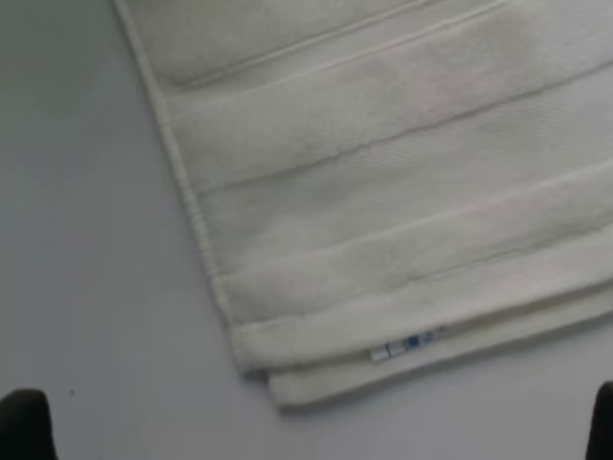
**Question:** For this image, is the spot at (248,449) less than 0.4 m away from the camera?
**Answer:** Yes

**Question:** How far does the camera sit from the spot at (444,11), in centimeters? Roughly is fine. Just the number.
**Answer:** 23

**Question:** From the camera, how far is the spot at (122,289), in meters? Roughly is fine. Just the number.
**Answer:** 0.25

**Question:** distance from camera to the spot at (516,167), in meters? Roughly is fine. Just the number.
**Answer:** 0.23

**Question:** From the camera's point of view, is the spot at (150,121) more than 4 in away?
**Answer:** Yes

